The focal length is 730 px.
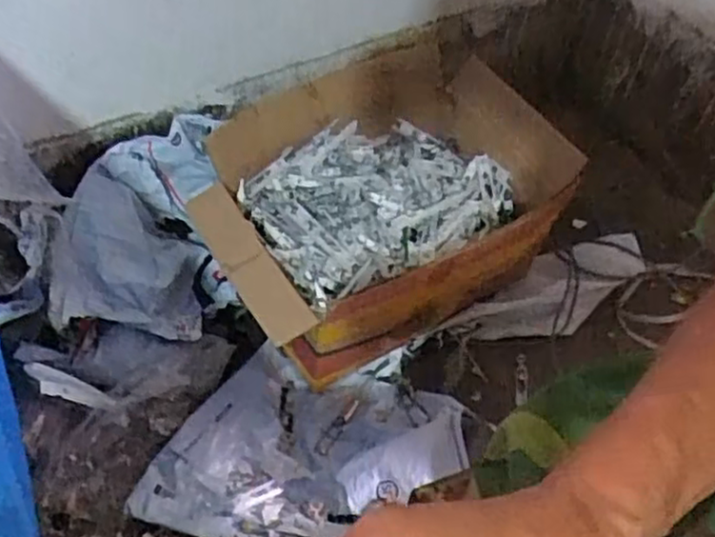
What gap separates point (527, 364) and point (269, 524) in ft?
1.50

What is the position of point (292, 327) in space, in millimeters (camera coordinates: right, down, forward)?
(-82, 75, 924)

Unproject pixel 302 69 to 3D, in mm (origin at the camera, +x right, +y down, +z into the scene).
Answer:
(-84, -304, 1105)

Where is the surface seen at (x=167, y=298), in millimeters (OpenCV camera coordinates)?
(-268, 42, 1019)

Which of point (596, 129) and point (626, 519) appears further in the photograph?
point (596, 129)

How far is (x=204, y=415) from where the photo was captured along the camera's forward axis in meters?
1.02

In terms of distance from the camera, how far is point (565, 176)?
1.14m

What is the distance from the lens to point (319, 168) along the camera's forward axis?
106.6cm

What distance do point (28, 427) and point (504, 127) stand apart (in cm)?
78.8

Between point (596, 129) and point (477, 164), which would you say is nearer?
point (477, 164)

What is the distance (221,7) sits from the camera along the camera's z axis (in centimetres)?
112.4

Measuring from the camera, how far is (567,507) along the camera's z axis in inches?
10.08

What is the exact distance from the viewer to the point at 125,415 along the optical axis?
3.252ft

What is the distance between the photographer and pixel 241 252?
36.79 inches

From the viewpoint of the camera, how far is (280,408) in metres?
1.04

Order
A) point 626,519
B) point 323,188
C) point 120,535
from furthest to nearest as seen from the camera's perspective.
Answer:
point 323,188 → point 120,535 → point 626,519

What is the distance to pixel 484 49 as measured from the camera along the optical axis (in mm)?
1300

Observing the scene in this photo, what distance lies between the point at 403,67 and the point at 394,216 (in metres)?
0.23

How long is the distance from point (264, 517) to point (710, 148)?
94.7 cm

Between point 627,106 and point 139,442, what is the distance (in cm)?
109.4

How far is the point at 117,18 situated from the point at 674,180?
990 millimetres

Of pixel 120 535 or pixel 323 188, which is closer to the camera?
pixel 120 535

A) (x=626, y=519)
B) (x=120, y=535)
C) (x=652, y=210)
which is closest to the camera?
(x=626, y=519)
